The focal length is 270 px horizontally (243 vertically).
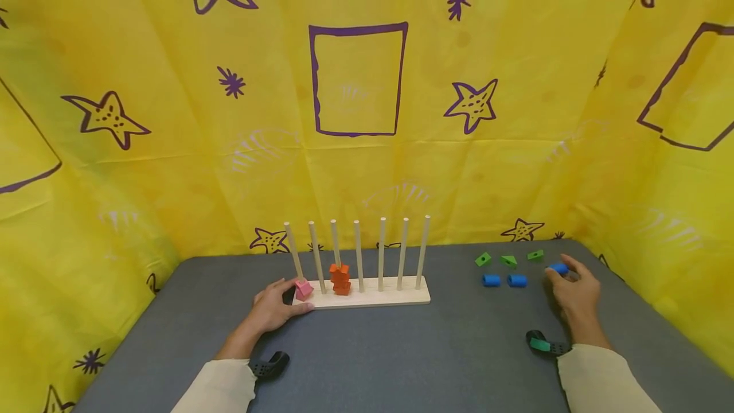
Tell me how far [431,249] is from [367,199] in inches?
9.91

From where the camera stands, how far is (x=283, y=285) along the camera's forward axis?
0.52 meters

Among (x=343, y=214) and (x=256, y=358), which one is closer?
(x=256, y=358)

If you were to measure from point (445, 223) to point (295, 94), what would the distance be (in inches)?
18.06

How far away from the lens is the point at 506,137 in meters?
0.52

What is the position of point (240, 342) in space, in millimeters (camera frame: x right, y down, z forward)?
(-201, 234, 409)

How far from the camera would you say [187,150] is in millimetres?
488

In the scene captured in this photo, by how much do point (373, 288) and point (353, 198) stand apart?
0.21 meters

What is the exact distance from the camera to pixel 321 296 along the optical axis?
54.5 centimetres

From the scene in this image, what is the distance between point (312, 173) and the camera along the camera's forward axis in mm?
535

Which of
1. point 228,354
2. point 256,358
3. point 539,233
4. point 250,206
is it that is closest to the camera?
point 228,354

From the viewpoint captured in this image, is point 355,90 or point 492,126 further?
point 492,126

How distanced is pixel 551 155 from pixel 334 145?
0.43 meters

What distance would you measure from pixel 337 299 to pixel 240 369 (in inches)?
8.02

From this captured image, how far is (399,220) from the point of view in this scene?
62.9cm

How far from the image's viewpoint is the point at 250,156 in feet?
1.68

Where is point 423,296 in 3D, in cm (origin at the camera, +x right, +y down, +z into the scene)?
(10.6, 20.6, 54.6)

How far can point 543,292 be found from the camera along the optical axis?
0.55 m

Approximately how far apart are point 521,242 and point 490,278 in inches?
7.72

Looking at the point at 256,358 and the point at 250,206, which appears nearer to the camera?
the point at 256,358

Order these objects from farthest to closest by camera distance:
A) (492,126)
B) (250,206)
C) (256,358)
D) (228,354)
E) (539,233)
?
(539,233), (250,206), (492,126), (256,358), (228,354)

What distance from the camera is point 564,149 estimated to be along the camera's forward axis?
53.1cm

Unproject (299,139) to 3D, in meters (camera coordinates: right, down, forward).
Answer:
(-0.135, -0.139, 0.502)
